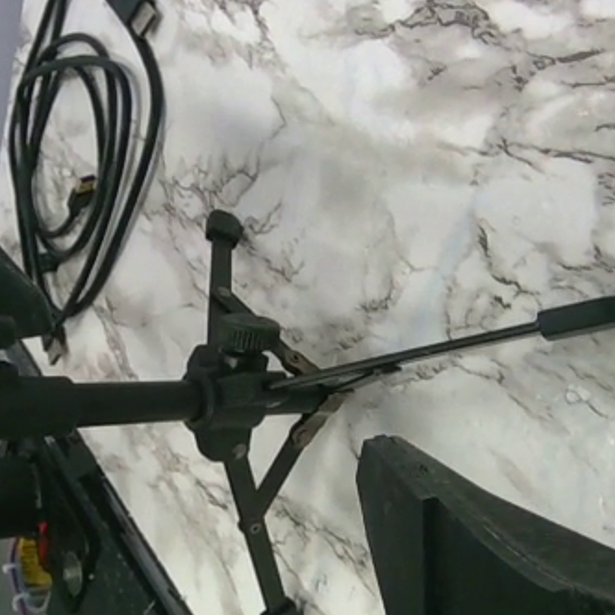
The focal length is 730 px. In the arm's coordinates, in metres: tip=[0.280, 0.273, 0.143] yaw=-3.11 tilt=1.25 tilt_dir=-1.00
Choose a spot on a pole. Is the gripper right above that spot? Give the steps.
Pole: at (108, 404)
Going straight down, the gripper lands at: (543, 437)
Error right in the picture: about -0.081 m
Error up in the picture: about 0.012 m
Picture right, in the arm's axes = (cos(yaw), sin(yaw)) = (cos(-3.11), sin(-3.11)) = (-1.000, -0.032)
Picture up, in the arm's axes = (-sin(yaw), cos(yaw)) = (0.032, -1.000)
Move = error right * picture right + error up * picture up = -0.081 * (-1.000, -0.032) + 0.012 * (0.032, -1.000) = (0.081, -0.009) m
Goal = tip + move = (0.280, 0.273) + (0.081, -0.009) = (0.361, 0.264) m
Length of the move = sqrt(0.081^2 + (-0.009)^2) = 0.081 m
Lined up (within 0.02 m)? 0.081 >= 0.02, so no
